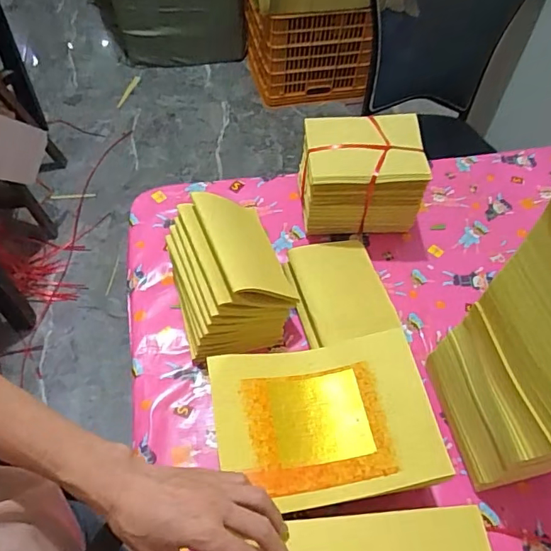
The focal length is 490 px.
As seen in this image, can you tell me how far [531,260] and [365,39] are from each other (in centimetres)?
151.4

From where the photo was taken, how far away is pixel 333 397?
1.740 ft

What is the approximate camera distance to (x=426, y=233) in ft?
2.482

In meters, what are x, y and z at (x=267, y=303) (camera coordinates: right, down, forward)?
(-0.010, 0.033, 0.586)

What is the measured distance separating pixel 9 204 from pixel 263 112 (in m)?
0.984

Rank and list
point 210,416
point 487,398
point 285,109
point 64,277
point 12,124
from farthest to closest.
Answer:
point 285,109 > point 64,277 > point 12,124 > point 210,416 > point 487,398

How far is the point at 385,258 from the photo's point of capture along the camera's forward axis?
2.388 ft

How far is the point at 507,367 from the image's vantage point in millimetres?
476

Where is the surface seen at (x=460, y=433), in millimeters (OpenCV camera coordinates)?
(216, 184, 575)

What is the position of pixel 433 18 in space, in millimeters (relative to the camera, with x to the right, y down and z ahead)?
(381, -622, 1189)

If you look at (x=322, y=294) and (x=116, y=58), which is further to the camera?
(x=116, y=58)

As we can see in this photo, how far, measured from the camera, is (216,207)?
613 millimetres

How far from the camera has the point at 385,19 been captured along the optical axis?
1179 mm

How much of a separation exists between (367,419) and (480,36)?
44.53 inches

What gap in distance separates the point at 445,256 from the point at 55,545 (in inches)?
23.87

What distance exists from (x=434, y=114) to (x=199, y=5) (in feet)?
3.529

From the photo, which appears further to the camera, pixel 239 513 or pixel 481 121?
pixel 481 121

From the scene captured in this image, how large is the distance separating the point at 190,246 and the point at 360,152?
0.259m

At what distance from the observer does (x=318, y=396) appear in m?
0.531

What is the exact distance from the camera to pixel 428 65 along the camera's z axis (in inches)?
51.62

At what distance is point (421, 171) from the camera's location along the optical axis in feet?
2.156

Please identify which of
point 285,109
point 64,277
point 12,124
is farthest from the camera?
point 285,109

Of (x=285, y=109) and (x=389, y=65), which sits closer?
(x=389, y=65)
